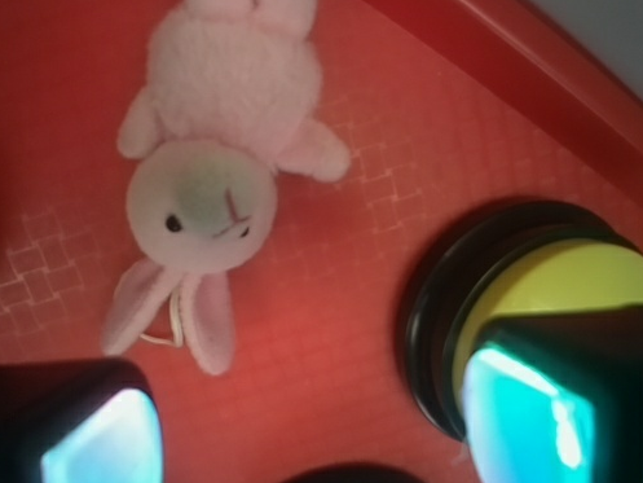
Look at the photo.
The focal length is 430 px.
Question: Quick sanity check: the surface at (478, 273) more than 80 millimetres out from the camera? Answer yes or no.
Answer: Yes.

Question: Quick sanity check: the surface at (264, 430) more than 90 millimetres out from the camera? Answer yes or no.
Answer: Yes.

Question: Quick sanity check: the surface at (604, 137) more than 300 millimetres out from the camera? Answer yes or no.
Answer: No.

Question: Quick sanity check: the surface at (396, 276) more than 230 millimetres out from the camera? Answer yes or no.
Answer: No.

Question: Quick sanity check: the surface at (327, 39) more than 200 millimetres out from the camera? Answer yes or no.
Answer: No.

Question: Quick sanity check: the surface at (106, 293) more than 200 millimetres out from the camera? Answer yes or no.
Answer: No.

